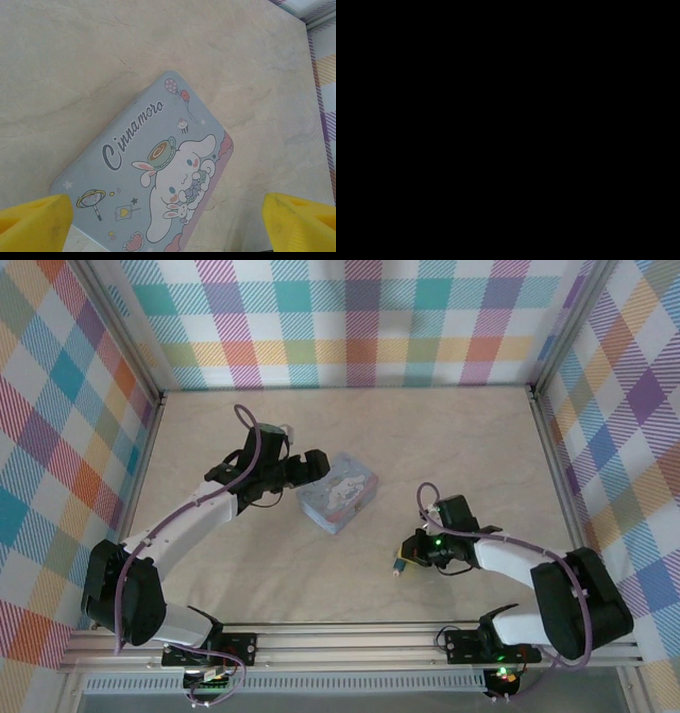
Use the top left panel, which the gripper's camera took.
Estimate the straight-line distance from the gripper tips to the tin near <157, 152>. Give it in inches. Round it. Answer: ~4 inches
